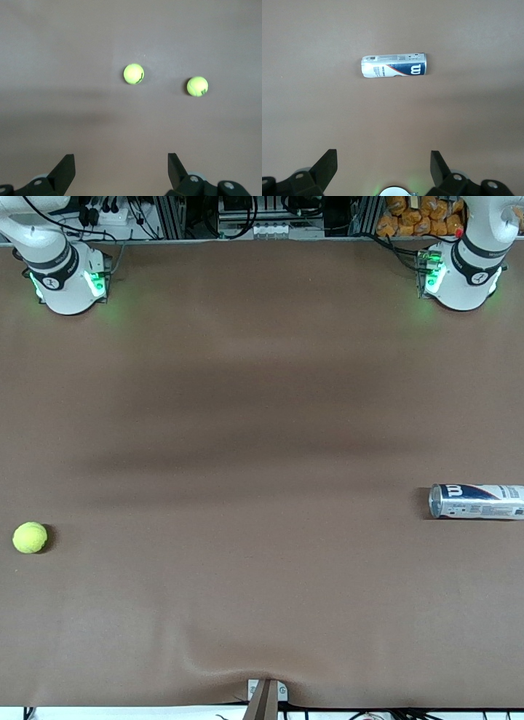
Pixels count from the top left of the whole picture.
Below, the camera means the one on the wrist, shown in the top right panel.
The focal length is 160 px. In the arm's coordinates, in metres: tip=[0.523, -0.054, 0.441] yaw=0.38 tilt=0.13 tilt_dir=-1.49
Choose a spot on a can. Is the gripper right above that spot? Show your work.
Can: pixel (394, 66)
Going straight down, the gripper lands at: (396, 91)
Error right in the picture ≈ -0.003 m
Error up in the picture ≈ 0.095 m
Picture right, in the arm's axes = (cos(yaw), sin(yaw)) = (cos(0.38), sin(0.38)) = (0.929, 0.371)
Picture up, in the arm's axes = (-sin(yaw), cos(yaw)) = (-0.371, 0.929)
Move = error right × picture right + error up × picture up = -0.003 × (0.929, 0.371) + 0.095 × (-0.371, 0.929) = (-0.038, 0.087) m
Target = tip + move = (0.523, -0.054) + (-0.038, 0.087) = (0.485, 0.033) m
Distance to move = √((-0.038)² + 0.087²) = 0.095 m
Lined up (within 0.02 m)? 0.095 ≥ 0.02, so no
